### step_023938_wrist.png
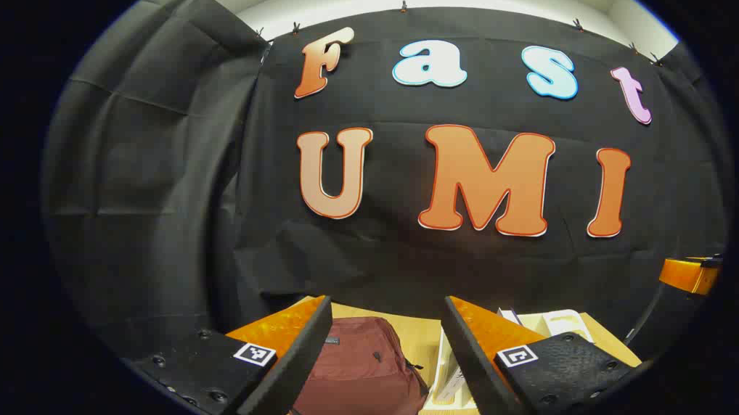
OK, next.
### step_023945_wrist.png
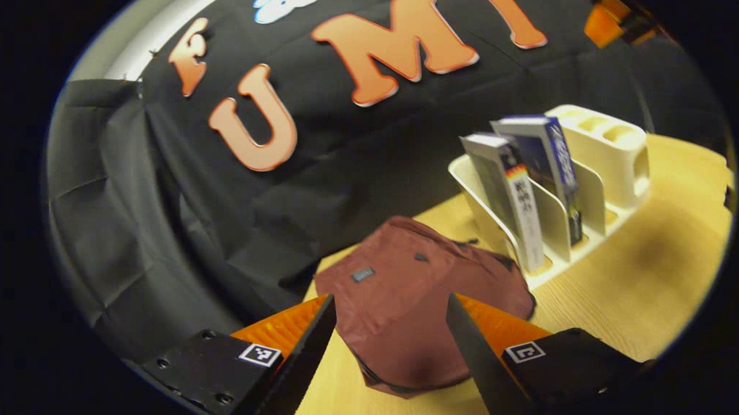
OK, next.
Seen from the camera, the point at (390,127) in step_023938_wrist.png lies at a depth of 62.6 centimetres.
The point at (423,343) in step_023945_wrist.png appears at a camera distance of 28.2 centimetres.
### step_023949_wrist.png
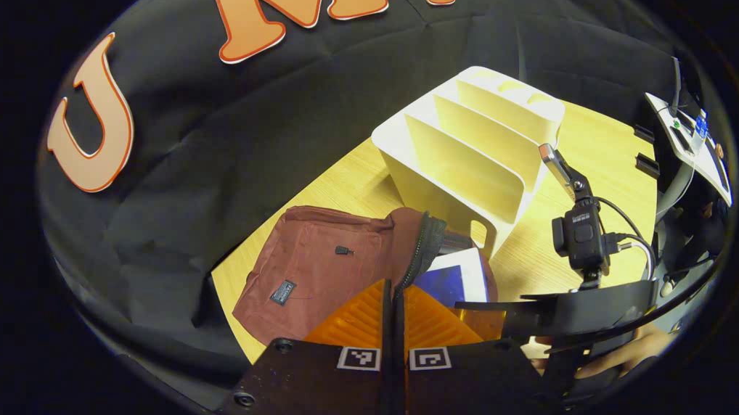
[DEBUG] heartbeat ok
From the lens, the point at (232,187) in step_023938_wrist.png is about 80.2 centimetres away.
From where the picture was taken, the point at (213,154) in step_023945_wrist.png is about 64.4 centimetres away.
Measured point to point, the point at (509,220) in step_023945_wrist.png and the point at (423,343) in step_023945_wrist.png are 25.8 centimetres apart.
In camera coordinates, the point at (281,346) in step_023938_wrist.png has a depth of 8.1 centimetres.
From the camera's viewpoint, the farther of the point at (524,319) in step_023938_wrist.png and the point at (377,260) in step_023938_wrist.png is the point at (377,260) in step_023938_wrist.png.
